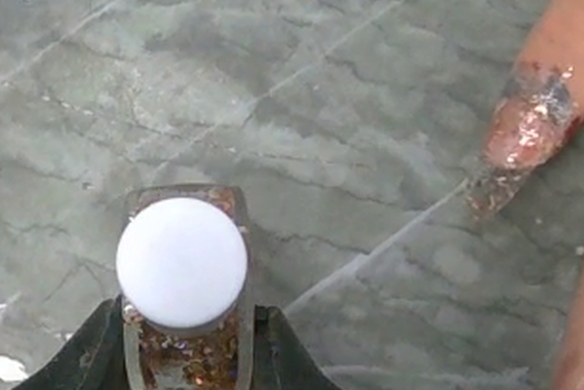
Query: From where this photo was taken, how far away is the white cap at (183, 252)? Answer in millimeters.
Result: Approximately 97 mm
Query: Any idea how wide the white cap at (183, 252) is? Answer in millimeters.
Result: Approximately 15 mm
